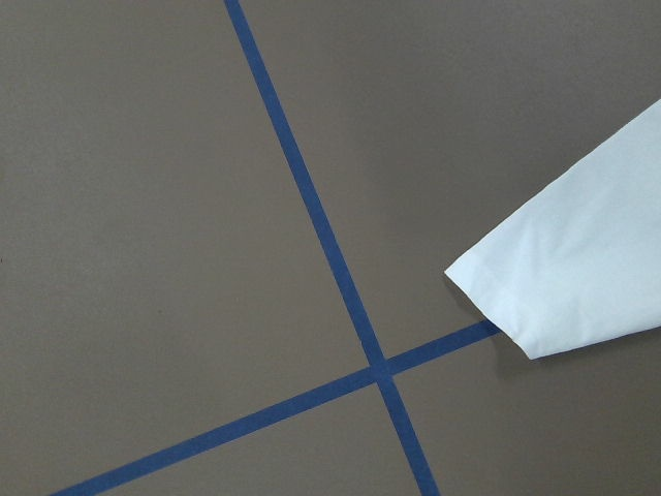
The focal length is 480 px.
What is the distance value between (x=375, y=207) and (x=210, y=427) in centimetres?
16.7

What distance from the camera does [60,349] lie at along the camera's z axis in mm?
304

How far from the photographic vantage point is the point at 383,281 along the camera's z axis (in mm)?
293

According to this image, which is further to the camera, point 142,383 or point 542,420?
point 142,383

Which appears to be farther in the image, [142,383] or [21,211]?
[21,211]

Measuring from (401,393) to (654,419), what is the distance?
14.0cm

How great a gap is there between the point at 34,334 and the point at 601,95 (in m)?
0.390

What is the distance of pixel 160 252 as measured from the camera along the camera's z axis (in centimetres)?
30.9

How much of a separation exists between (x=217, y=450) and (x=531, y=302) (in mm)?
204

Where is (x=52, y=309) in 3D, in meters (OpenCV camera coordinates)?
(-0.179, 0.038, 0.309)

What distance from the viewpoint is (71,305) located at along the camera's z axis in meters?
0.308

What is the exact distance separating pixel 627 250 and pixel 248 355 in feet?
0.765

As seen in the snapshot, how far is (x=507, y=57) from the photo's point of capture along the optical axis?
31.0 cm

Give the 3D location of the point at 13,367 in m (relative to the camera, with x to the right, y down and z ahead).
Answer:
(-0.202, 0.074, 0.304)

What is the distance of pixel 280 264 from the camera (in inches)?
11.83

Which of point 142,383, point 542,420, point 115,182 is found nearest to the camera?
point 542,420

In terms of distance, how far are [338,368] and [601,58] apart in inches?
10.09

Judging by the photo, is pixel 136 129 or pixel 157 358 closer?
pixel 157 358

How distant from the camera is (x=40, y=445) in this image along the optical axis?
11.58 inches

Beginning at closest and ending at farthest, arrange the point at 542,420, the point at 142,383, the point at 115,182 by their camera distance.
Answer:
the point at 542,420
the point at 142,383
the point at 115,182

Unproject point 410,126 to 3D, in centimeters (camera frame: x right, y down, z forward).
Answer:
(5.1, -8.0, 30.8)

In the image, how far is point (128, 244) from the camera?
0.312 metres

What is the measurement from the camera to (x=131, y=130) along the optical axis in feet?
1.068
